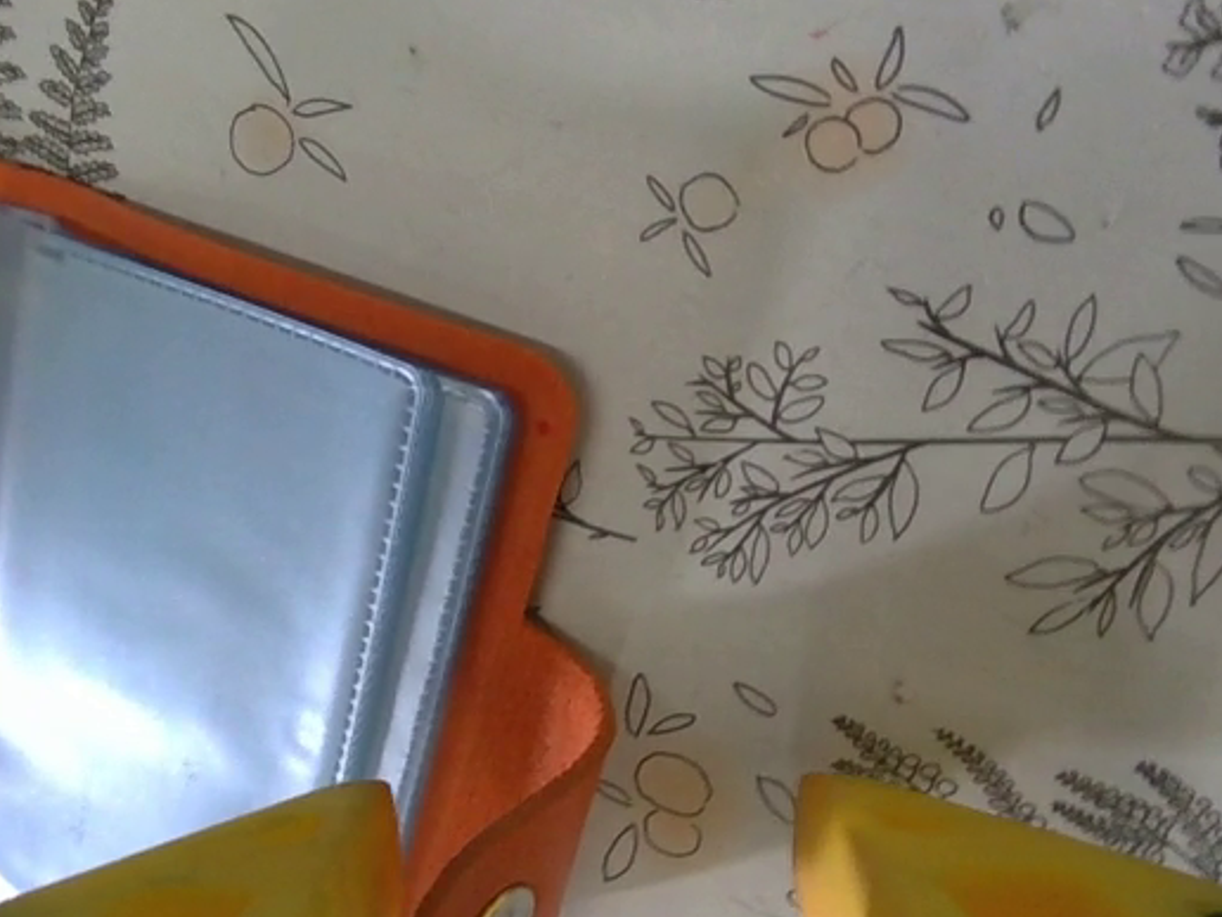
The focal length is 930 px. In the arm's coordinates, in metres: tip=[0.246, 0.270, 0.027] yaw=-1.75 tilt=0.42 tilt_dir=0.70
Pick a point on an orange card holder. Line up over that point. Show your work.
Orange card holder: at (524, 738)
Where the gripper would land: (629, 771)
Gap right in the picture ≈ -0.013 m
Gap up in the picture ≈ 0.002 m
Picture right, in the arm's axes = (cos(yaw), sin(yaw)) = (cos(-1.75), sin(-1.75)) = (-0.178, -0.984)
Picture up, in the arm's axes = (-sin(yaw), cos(yaw)) = (0.984, -0.178)
Move = gap right · picture right + gap up · picture up = -0.013 · (-0.178, -0.984) + 0.002 · (0.984, -0.178) = (0.004, 0.012) m
Target = tip + move = (0.246, 0.270) + (0.004, 0.012) = (0.250, 0.282) m
Length of the move = √(0.004² + 0.012²) = 0.013 m
Lined up before moving (within 0.02 m)? 0.013 < 0.02, so yes
